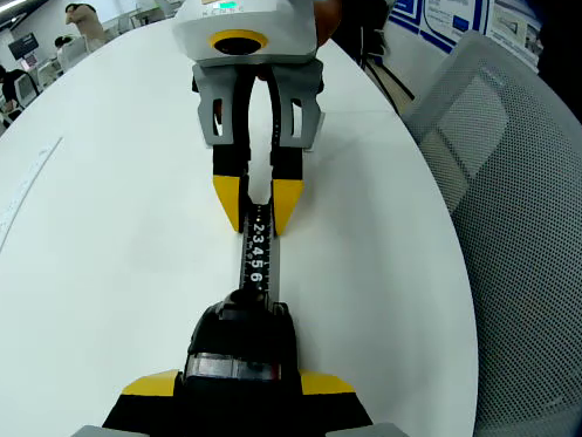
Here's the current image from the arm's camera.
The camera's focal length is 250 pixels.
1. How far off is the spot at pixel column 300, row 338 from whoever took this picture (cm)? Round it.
16 cm
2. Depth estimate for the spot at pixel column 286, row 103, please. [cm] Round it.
16 cm
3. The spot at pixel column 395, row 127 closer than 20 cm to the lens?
No
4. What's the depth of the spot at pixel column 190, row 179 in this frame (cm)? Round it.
24 cm
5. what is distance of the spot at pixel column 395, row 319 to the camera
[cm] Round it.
17 cm
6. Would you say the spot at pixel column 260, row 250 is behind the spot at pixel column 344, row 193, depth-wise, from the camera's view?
No
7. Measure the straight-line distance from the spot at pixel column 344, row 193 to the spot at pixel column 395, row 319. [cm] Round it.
12 cm
